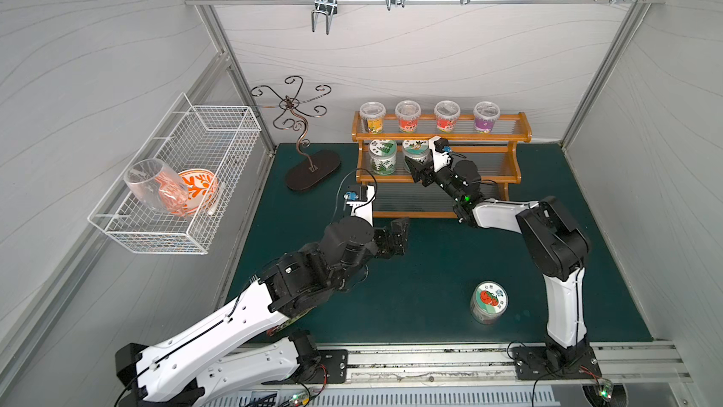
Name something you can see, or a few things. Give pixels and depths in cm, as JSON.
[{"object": "small clear container", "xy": [447, 112], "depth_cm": 83.9}, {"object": "jar with green tree lid", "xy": [383, 151], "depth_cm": 89.5}, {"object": "small clear container", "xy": [486, 112], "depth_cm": 84.2}, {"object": "small clear red seed container", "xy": [408, 112], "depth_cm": 83.7}, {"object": "small clear yellow seed container", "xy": [372, 113], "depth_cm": 82.8}, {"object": "orange patterned bowl", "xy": [202, 185], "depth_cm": 69.3}]
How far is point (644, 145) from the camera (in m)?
0.88
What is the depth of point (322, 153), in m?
1.19
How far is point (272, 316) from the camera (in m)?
0.43
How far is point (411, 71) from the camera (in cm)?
103.0
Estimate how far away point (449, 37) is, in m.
0.93
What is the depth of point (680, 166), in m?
0.76
